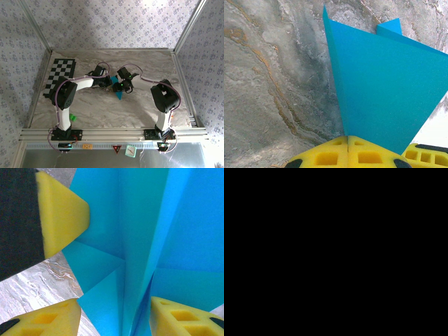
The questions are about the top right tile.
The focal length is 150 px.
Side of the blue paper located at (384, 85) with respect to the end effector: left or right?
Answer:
right
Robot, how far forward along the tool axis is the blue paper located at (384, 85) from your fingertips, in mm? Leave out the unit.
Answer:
17
